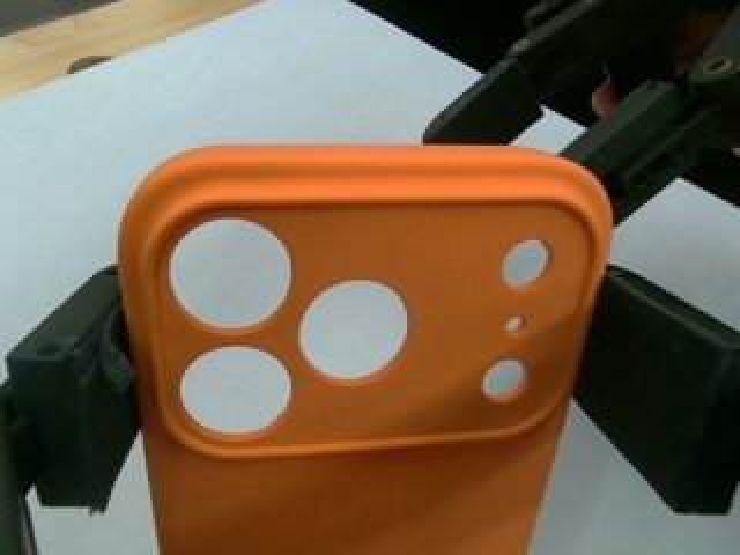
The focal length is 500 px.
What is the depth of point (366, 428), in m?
0.082
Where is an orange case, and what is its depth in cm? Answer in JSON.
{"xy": [398, 463], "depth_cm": 8.6}
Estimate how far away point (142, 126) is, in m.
0.338
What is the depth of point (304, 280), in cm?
6.7
